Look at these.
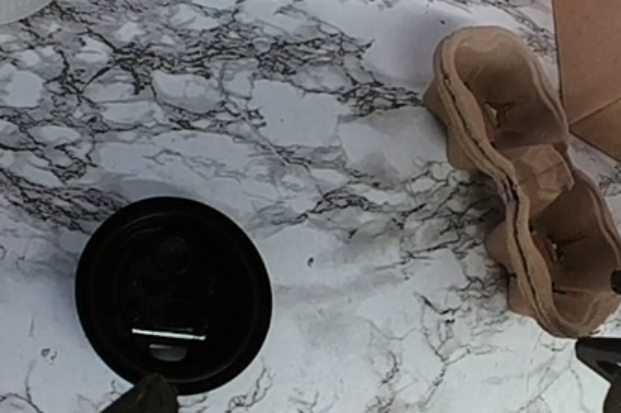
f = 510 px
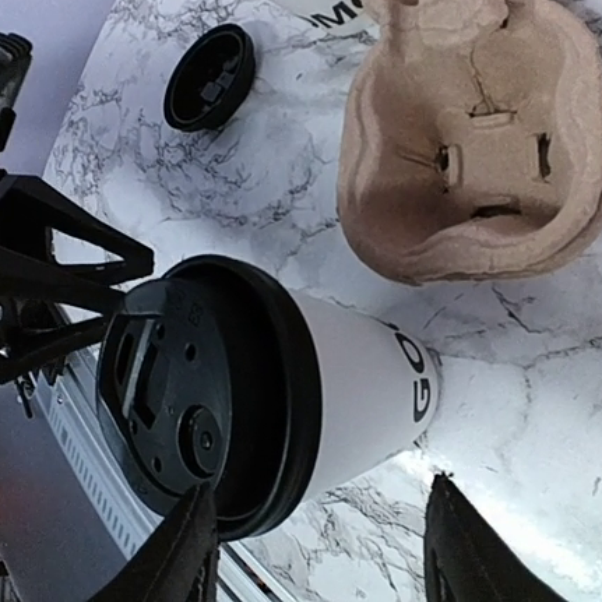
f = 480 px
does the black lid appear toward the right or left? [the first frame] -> left
